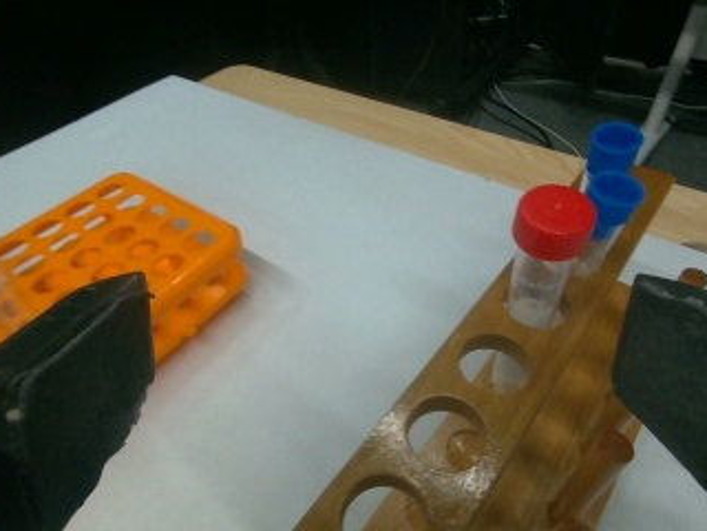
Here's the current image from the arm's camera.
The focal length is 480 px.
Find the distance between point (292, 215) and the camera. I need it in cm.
35.2
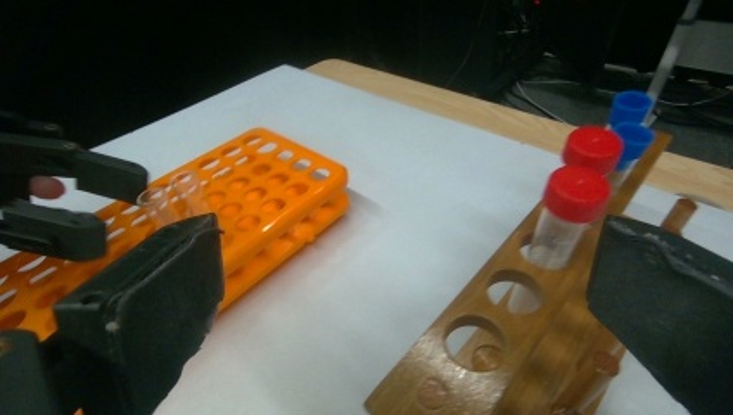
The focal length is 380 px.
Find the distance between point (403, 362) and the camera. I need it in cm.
13.9
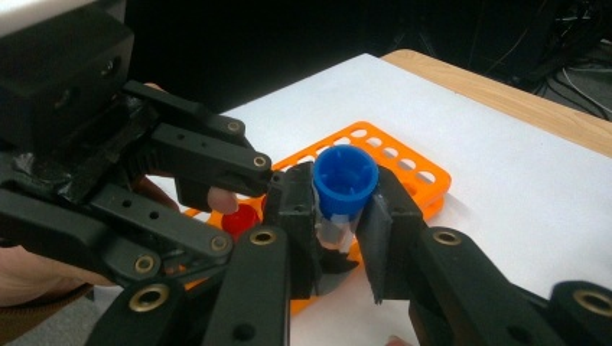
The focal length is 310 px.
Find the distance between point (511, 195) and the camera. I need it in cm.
30.6
